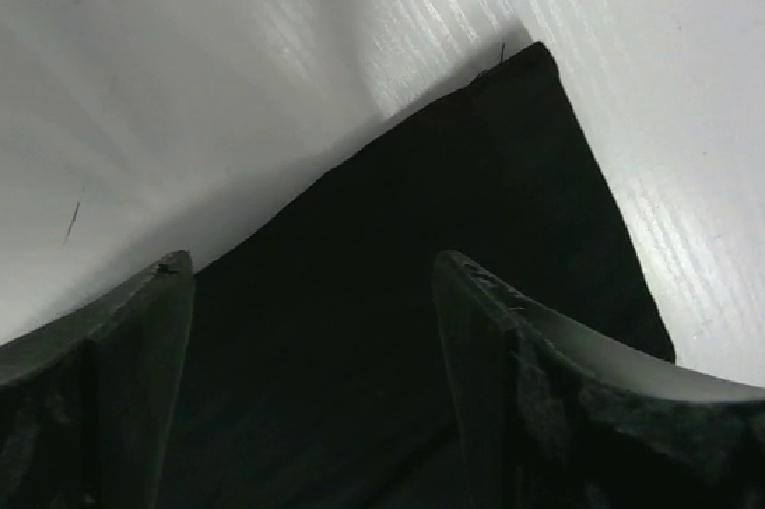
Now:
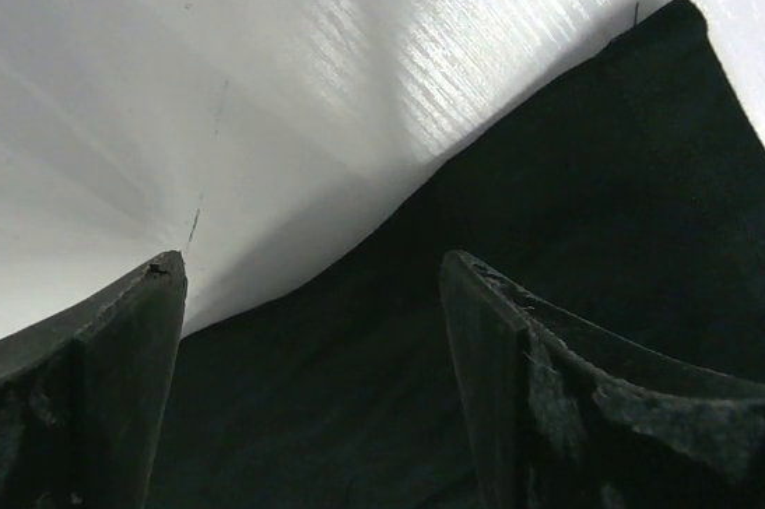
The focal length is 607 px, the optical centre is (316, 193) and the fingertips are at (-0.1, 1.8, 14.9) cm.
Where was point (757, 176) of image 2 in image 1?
[600, 208]
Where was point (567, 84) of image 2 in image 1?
[437, 111]
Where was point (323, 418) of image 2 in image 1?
[197, 416]
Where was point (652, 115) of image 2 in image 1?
[511, 146]
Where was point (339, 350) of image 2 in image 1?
[215, 348]
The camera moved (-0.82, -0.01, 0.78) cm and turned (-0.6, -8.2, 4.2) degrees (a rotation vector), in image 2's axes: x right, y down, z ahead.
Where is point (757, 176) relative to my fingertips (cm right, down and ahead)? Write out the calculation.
In image 1: (600, 208)
Lens distortion: too large to triangulate
Depth by eye ~ 17.3 cm
Right of the camera = (x - centre x) * depth / focal length = (757 - 316) * 17.3 / 607 = 12.6 cm
Down from the camera = (y - centre y) * depth / focal length = (176 - 193) * 17.3 / 607 = -0.5 cm
From the fingertips = (right, down, depth) - fingertips = (12.6, -0.5, 17.3) - (-0.1, 1.8, 14.9) = (12.7, -2.3, 2.4) cm
Between the fingers? no
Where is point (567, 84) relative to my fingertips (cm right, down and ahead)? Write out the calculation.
In image 1: (437, 111)
Lens distortion: small
Without the rotation = (437, 111) rotated by (0.6, 8.2, -4.2) degrees = (524, 89)
Shift in x = 524 - 567 = -43 px
Pixels from centre = 524 - 316 = 208 px
Depth = (focal length * move right - pixels from centre * move ahead) / shift = (607 * (-0.82) - 208 * 0.78) / (-43) = (-497.74 - 162.24) / (-43) = -659.98 / (-43) = 15.3 cm
Right of the camera = (x - centre x) * depth / focal length = (567 - 316) * 15.3 / 607 = 6.3 cm
Down from the camera = (y - centre y) * depth / focal length = (84 - 193) * 15.3 / 607 = -2.7 cm
From the fingertips = (right, down, depth) - fingertips = (6.3, -2.7, 15.3) - (-0.1, 1.8, 14.9) = (6.4, -4.5, 0.4) cm
Between the fingers? no
